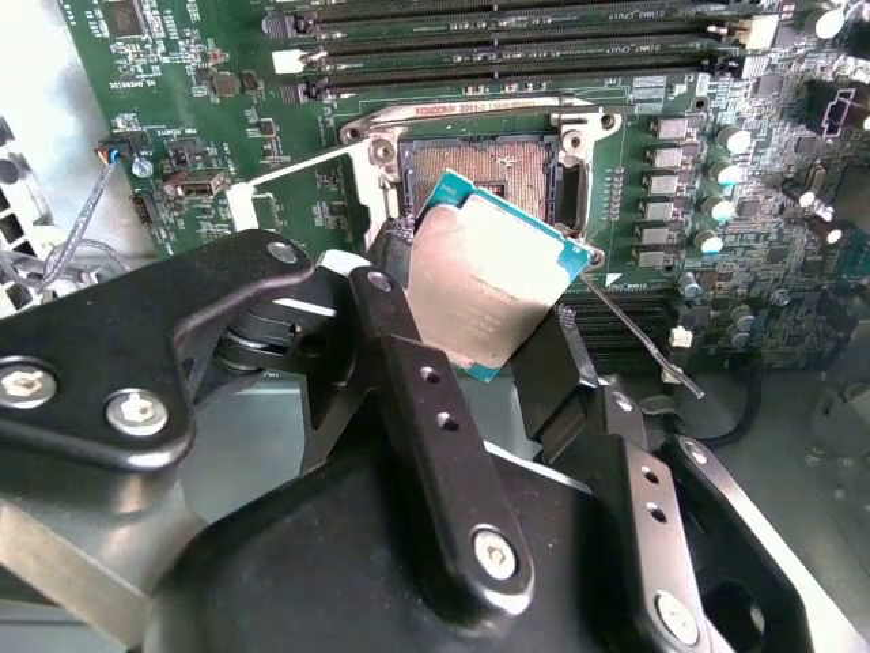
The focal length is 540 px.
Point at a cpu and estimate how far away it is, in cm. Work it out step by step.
Pixel: (491, 278)
Edges: (411, 243), (542, 318)
Apparent size = sqrt((542 - 411)^2 + (318 - 243)^2) = 151 px
Real size: about 4.3 cm
Depth = focal length * real size / apparent size = 540 * 4.3 / 151 = 15.4 cm
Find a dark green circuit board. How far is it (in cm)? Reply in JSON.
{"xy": [177, 82], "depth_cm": 19.6}
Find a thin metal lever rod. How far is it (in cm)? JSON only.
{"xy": [630, 321], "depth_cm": 22.9}
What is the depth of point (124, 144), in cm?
19.9
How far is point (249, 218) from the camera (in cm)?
16.9
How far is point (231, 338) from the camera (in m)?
0.099
